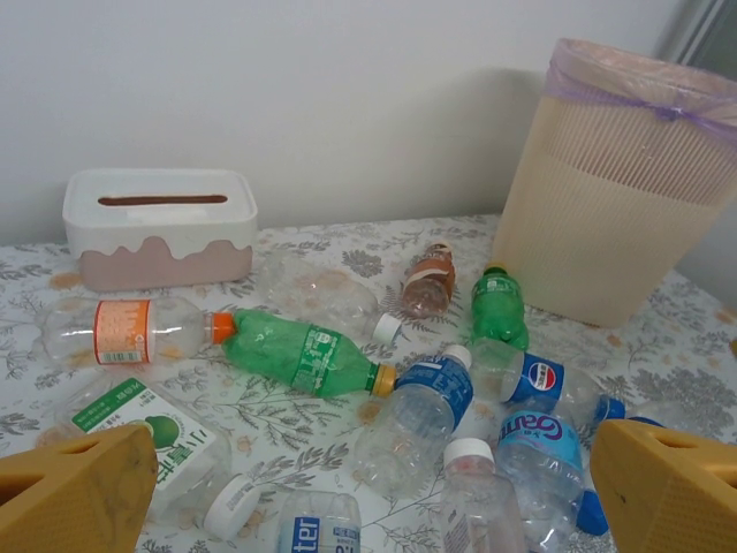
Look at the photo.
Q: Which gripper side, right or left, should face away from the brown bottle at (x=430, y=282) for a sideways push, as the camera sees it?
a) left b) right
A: a) left
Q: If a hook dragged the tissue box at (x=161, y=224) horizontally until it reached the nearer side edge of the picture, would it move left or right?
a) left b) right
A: a) left
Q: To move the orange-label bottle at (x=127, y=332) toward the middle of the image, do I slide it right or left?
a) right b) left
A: a) right
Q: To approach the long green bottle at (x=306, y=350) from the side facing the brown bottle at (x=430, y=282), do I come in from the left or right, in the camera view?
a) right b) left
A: a) right
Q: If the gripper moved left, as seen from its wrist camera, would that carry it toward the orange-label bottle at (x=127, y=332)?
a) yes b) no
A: a) yes
